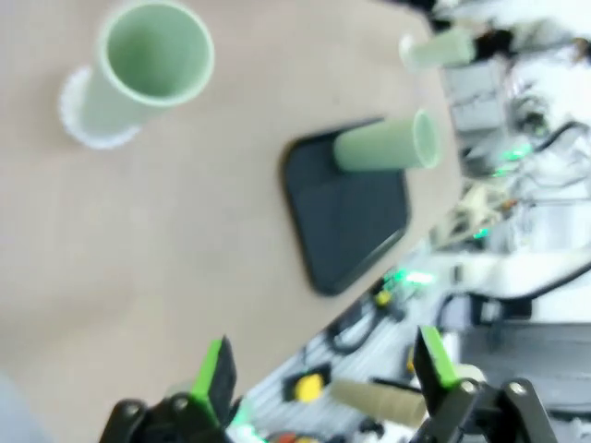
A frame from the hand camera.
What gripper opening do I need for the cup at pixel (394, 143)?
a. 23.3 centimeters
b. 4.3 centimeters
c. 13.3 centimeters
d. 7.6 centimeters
d.
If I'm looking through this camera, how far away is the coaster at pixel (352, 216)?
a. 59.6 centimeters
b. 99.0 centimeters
a.
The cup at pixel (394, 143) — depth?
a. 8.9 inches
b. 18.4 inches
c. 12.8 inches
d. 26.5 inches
b.
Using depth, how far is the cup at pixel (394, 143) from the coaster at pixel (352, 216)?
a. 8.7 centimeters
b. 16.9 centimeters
b.
